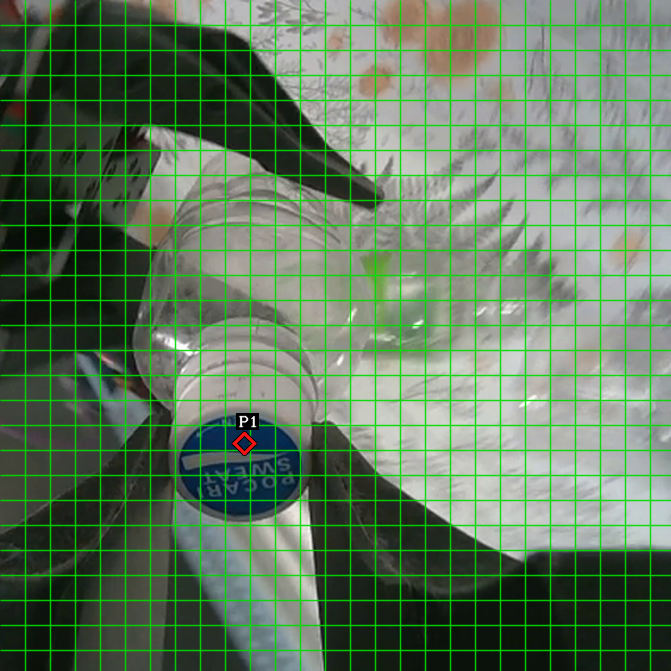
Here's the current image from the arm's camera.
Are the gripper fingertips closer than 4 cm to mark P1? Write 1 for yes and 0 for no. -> 1
